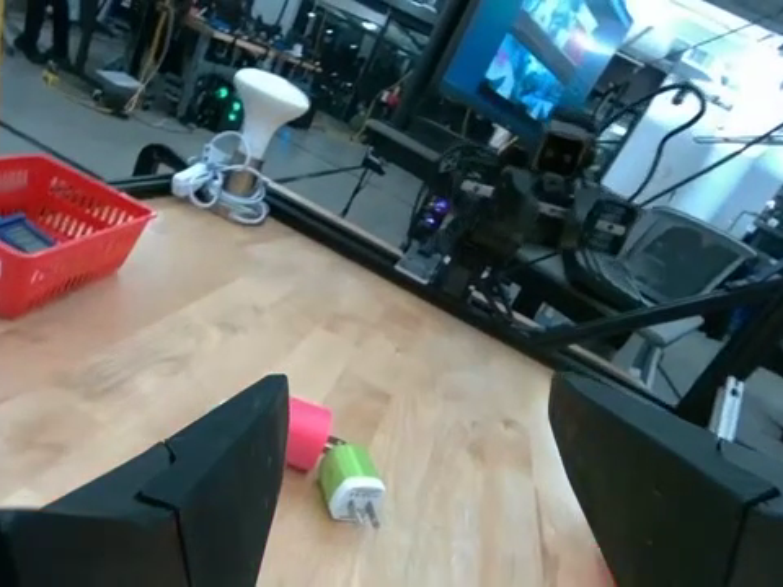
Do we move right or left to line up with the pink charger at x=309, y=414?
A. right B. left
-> B
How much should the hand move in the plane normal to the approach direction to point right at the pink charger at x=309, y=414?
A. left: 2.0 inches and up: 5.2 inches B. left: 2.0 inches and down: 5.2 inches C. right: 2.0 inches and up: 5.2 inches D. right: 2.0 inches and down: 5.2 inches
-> B
